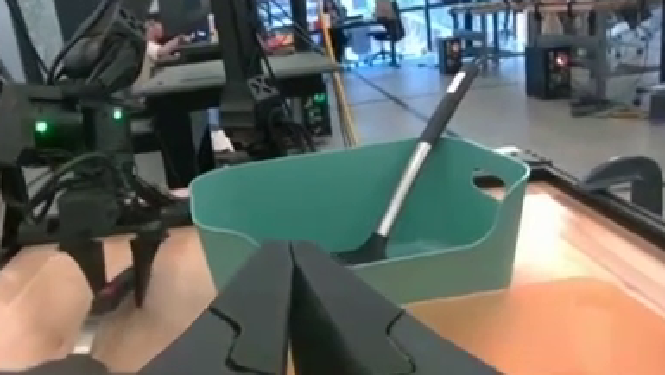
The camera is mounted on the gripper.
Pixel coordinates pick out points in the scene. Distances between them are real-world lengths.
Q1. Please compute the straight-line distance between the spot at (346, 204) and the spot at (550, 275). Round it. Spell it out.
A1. Twenty centimetres

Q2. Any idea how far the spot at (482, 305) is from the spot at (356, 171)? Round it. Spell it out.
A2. Twenty-three centimetres

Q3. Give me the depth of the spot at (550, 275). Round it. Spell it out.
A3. Fifty-six centimetres

